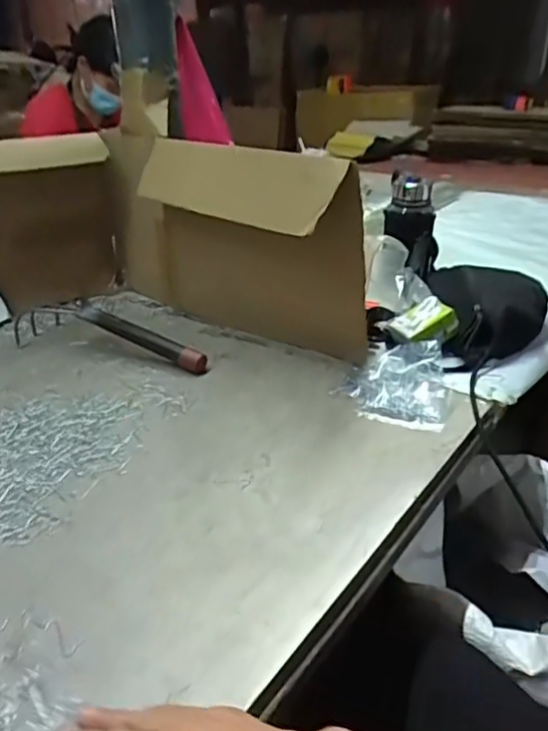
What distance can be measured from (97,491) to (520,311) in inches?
21.76

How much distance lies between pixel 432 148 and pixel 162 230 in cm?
198.1

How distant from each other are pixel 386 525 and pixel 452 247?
0.94 m

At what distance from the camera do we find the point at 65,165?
921 millimetres

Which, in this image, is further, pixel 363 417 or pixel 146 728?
pixel 363 417

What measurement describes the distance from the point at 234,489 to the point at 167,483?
69 mm

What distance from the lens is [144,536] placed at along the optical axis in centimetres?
49.8

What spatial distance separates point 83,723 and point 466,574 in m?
0.55

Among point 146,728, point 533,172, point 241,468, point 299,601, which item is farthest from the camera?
point 533,172

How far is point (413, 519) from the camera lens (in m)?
0.50

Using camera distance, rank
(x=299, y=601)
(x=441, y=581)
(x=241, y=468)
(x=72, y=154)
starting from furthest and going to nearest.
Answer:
1. (x=72, y=154)
2. (x=441, y=581)
3. (x=241, y=468)
4. (x=299, y=601)

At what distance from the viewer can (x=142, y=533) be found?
50.1cm

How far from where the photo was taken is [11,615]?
1.407 ft

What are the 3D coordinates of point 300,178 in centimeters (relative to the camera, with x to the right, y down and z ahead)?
(3.0, -21.4, 65.6)

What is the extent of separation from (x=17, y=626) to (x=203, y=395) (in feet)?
1.09

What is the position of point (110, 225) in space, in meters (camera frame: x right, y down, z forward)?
(-0.286, -0.245, 1.003)

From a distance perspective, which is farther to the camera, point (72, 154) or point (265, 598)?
point (72, 154)

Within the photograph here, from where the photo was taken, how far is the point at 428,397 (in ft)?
2.19

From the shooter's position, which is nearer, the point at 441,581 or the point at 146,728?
the point at 146,728

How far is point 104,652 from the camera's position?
1.305ft

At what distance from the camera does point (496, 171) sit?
239.6cm

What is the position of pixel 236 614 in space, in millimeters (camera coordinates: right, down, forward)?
(-27, 181, 419)

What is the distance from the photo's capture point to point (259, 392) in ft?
2.29
